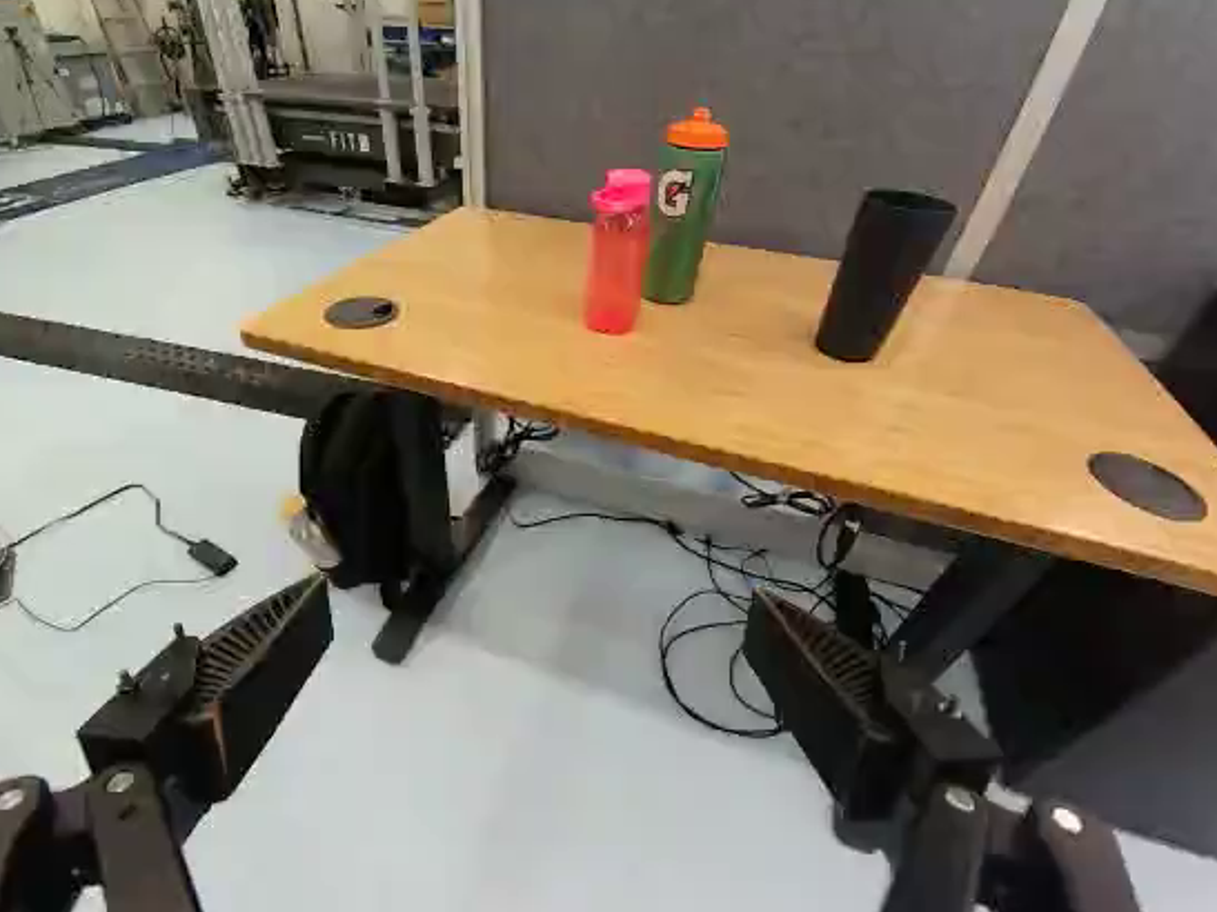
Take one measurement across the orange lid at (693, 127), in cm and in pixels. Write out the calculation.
True size ≈ 6.2 cm
Edges: (668, 127), (724, 127)
Apparent size = 724 - 668 = 56 px
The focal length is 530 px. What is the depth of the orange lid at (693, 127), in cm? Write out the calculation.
Distance from the camera = focal length · true size / apparent size = 530 · 6.2 / 56 = 58.7 cm
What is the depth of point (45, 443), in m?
1.559
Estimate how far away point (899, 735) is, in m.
0.115
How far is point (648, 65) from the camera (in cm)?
84.0
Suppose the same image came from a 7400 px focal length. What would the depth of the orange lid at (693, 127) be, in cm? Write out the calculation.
Distance from the camera = focal length · true size / apparent size = 7400 · 6.2 / 56 = 819.3 cm
